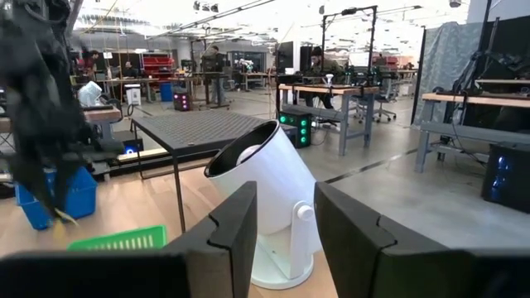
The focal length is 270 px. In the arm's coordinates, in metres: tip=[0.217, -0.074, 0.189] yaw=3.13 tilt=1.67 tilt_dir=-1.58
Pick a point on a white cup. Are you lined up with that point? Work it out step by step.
White cup: pixel (265, 194)
Spot straight below the gripper: below the image
Gap right in the image ≈ -0.011 m
Gap up in the image ≈ 0.163 m
Image right, in the arm's axes = (cos(yaw), sin(yaw)) = (cos(3.13), sin(3.13)) = (-1.000, 0.012)
Image up, in the arm's axes = (-sin(yaw), cos(yaw)) = (-0.012, -1.000)
Move = gap right * image right + gap up * image up = -0.011 * (-1.000, 0.012) + 0.163 * (-0.012, -1.000) = (0.009, -0.163) m
Goal = tip + move = (0.217, -0.074) + (0.009, -0.163) = (0.226, -0.237) m
Distance to move = sqrt(0.009^2 + (-0.163)^2) = 0.163 m
Lined up (within 0.02 m)? 0.163 >= 0.02, so no
